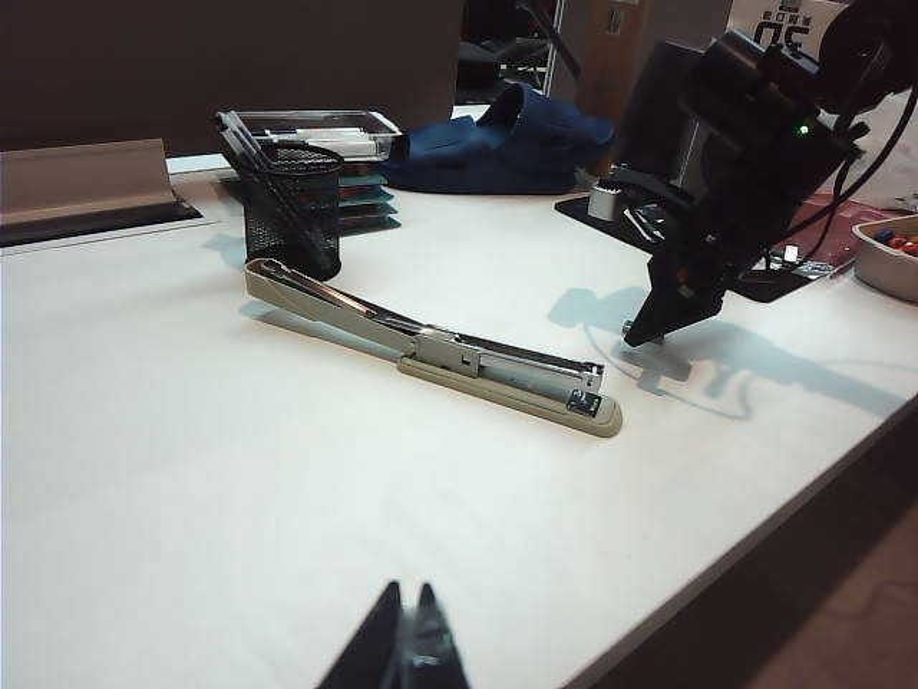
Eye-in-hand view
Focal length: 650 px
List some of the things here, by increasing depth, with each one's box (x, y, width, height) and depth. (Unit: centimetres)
1. beige long-arm stapler: [245, 258, 378, 180], 44.5 cm
2. black mesh pen holder: [232, 142, 111, 138], 54.9 cm
3. clear plastic tray: [238, 111, 164, 50], 71.4 cm

